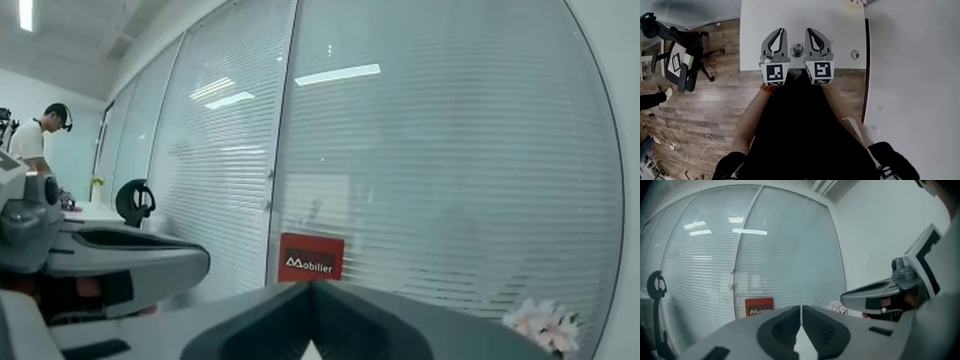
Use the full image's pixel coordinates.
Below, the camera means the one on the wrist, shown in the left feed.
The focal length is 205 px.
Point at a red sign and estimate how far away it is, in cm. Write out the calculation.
Position in the image: (310, 257)
Edges: (278, 256), (343, 260)
Size in the image = √((343 - 278)² + (260 - 256)²) = 65 px
Real size ≈ 17.3 cm
Depth = focal length · real size / size in the image = 205 · 17.3 / 65 = 54.6 cm
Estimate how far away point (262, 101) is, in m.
0.763
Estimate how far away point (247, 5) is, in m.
0.954
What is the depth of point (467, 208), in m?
0.423
